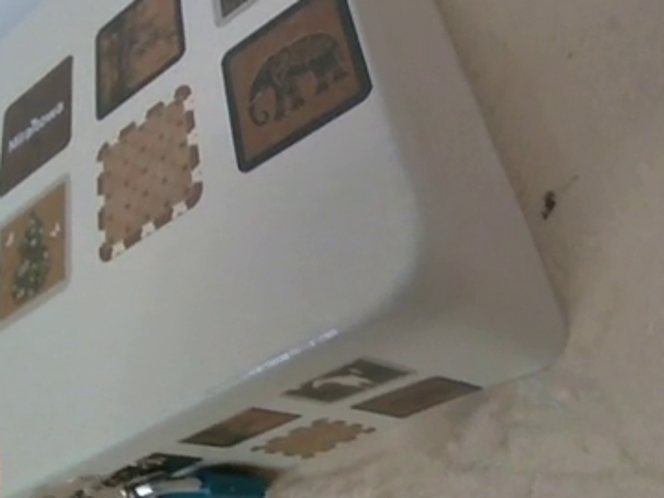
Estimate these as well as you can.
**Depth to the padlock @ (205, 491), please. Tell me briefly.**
Depth: 22.1 cm.

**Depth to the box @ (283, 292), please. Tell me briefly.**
Depth: 15.4 cm.

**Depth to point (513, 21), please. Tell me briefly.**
Depth: 24.1 cm.

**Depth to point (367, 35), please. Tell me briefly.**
Depth: 16.2 cm.

